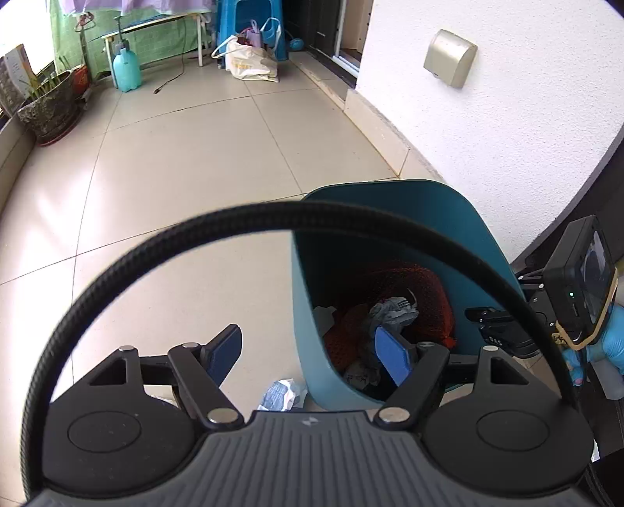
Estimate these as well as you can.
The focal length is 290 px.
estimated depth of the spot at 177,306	0.479 m
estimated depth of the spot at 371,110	0.758 m
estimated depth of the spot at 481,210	0.532 m
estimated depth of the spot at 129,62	0.880 m
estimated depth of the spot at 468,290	0.305 m
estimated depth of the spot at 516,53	0.297 m
